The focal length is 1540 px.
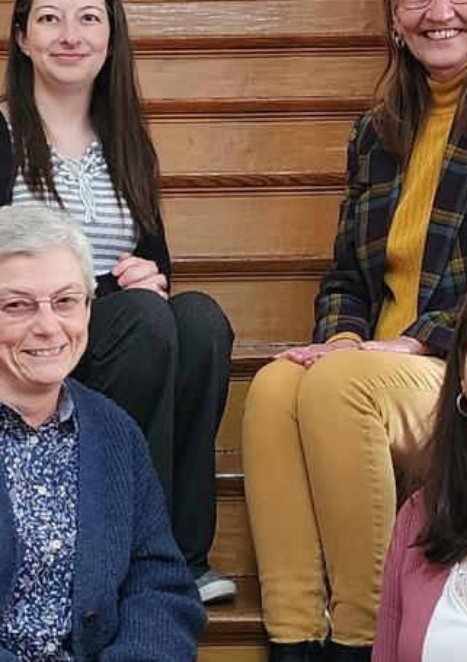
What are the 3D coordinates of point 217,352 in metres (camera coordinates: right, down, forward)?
(-0.02, 0.03, 2.27)

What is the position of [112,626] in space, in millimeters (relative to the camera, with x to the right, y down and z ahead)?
(-144, 351, 1819)

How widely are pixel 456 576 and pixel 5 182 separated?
3.69 feet

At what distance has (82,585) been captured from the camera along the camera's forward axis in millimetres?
1788

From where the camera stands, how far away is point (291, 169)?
337cm

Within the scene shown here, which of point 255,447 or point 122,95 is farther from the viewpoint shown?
point 122,95

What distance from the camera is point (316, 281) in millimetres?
2869

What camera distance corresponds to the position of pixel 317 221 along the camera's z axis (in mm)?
3112

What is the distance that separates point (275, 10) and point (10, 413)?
2177mm

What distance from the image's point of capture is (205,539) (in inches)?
88.7

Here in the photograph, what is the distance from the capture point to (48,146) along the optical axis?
246 centimetres

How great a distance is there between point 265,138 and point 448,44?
113 cm

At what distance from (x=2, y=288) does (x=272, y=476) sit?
0.48m

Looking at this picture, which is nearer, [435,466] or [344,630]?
[435,466]

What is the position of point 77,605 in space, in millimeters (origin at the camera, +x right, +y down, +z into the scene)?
(-181, 320, 1784)

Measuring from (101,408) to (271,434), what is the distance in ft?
0.90

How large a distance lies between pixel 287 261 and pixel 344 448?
0.86 meters

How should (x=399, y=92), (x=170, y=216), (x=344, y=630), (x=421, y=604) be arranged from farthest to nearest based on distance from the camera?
(x=170, y=216) > (x=399, y=92) > (x=344, y=630) > (x=421, y=604)

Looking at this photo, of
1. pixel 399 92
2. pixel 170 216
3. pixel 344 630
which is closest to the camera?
pixel 344 630

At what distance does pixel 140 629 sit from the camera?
1.81m

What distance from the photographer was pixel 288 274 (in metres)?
2.87

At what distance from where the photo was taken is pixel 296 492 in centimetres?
208

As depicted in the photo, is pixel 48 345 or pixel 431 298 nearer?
pixel 48 345
